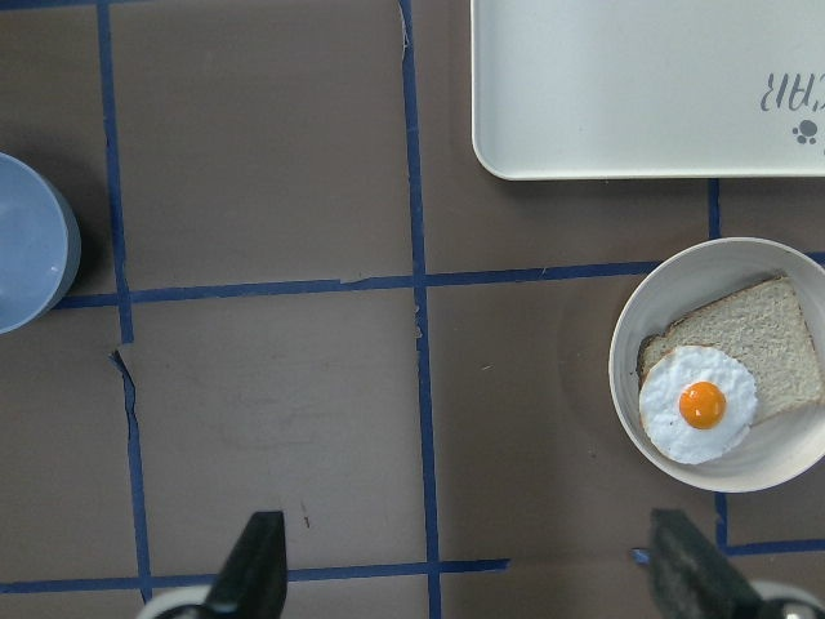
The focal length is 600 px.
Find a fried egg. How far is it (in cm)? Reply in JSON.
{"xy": [698, 396], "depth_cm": 45.7}
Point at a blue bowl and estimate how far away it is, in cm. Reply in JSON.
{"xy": [39, 225], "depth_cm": 47.8}
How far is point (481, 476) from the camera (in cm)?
49.5
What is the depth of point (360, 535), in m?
0.497
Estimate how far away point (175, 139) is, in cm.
48.2
